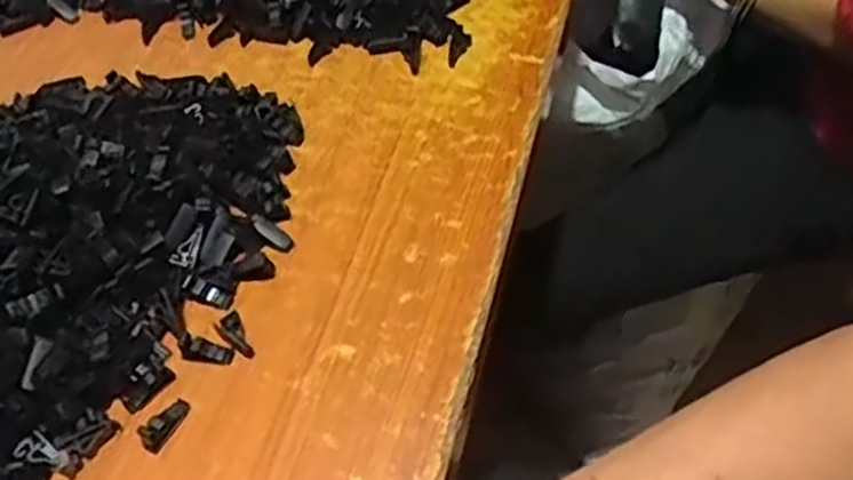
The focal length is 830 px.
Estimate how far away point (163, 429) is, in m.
0.440
